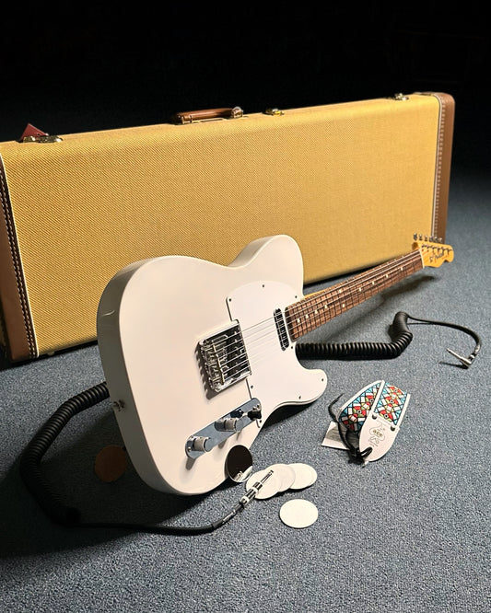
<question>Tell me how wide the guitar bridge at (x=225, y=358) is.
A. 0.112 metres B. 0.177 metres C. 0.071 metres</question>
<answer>C</answer>
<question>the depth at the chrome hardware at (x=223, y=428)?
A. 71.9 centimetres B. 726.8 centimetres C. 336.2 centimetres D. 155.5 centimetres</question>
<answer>D</answer>
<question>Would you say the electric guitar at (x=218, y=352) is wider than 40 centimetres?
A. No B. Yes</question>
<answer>A</answer>
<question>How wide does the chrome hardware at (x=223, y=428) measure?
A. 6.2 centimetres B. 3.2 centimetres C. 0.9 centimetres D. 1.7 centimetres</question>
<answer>B</answer>
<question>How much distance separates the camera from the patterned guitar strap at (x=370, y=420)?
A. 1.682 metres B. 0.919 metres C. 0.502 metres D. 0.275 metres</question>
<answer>A</answer>
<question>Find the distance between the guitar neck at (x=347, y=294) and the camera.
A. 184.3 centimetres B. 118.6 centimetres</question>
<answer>A</answer>
